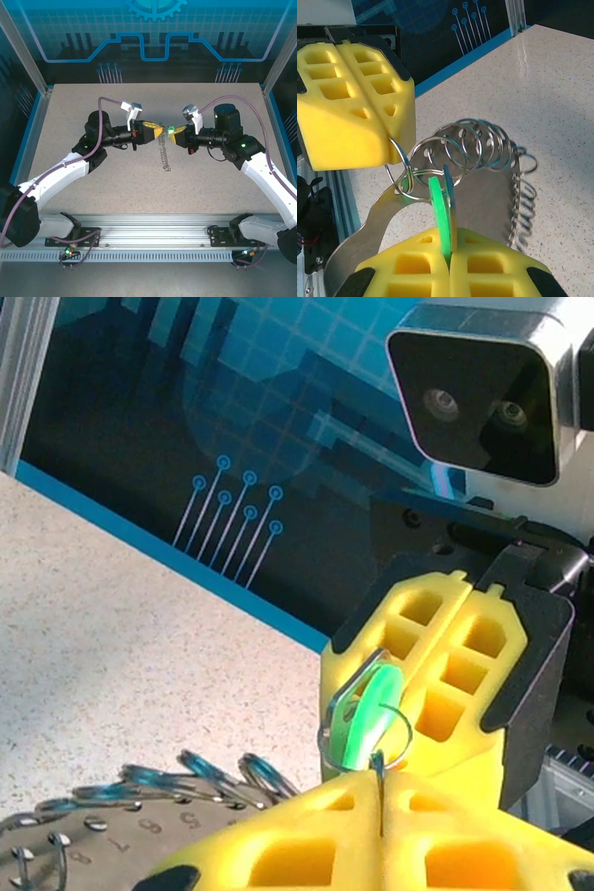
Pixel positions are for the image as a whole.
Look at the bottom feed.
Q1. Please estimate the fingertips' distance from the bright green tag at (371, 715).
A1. The distance separating the bright green tag at (371, 715) from the fingertips is 2.8 cm.

